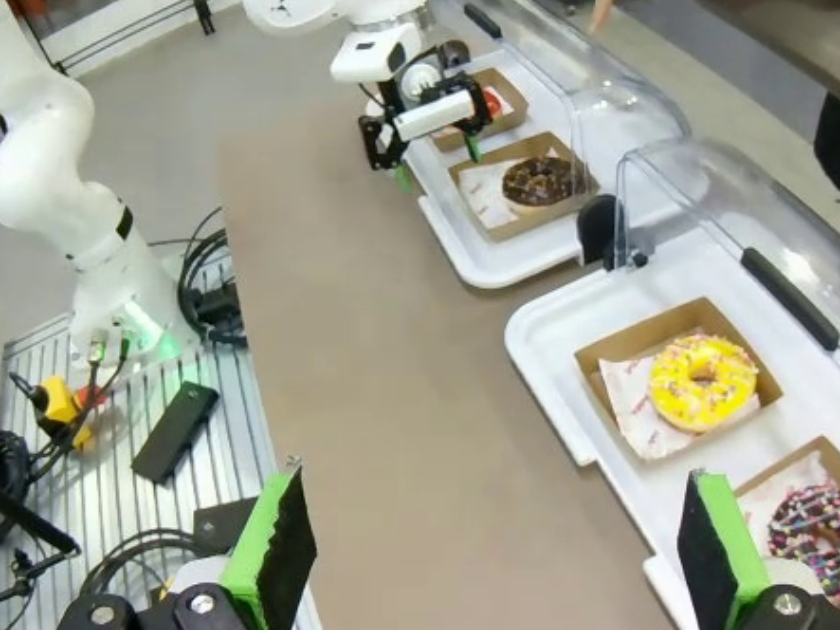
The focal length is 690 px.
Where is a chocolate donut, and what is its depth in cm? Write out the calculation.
Location: (537, 181)
Edge pixels: (503, 183), (573, 183)
Span in the image = 573 - 503 = 70 px
Physical span ~ 8.3 cm
Distance = focal length * physical span / span in the image = 690 * 8.3 / 70 = 81.8 cm
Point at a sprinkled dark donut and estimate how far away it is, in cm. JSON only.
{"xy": [827, 530], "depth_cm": 44.5}
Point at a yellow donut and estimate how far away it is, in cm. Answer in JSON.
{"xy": [706, 378], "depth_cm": 56.8}
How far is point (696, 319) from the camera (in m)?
0.628
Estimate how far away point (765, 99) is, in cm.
232.9
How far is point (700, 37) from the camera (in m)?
2.708
